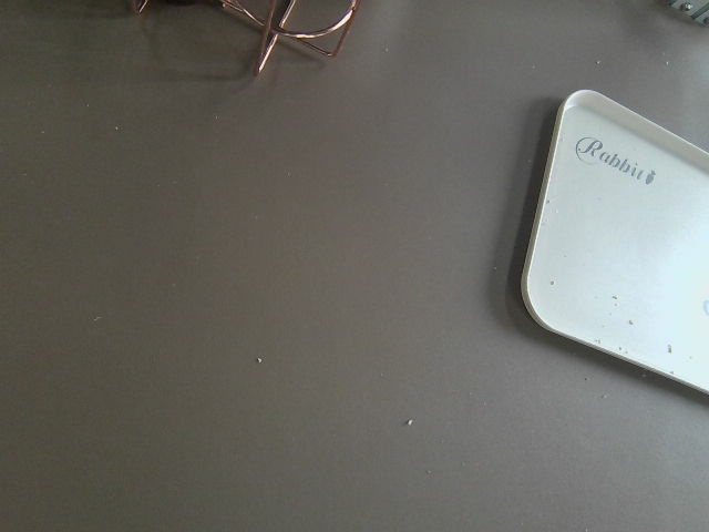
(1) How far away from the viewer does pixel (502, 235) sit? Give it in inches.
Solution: Estimated at 16.1 in.
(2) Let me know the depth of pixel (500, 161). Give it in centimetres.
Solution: 42.2 cm.
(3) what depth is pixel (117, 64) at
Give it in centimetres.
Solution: Pixel (117, 64) sits about 34.1 cm away.
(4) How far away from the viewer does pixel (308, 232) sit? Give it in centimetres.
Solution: Roughly 36.0 cm from the viewpoint.
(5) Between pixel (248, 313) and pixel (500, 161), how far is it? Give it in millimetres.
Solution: Just about 238 mm.
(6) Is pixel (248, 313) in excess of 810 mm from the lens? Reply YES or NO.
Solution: NO
